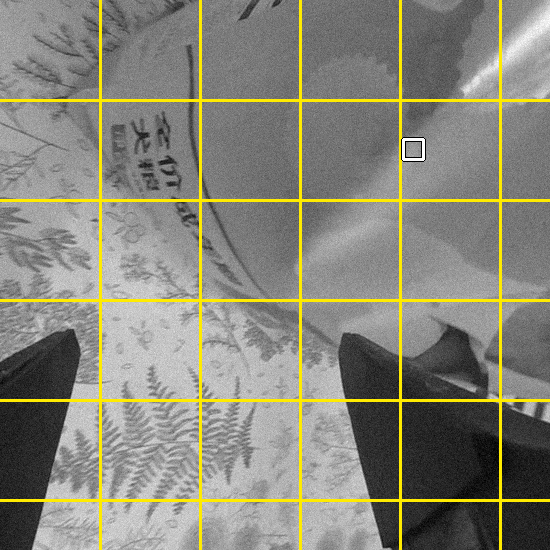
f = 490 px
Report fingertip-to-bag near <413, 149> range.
7.9 centimetres.
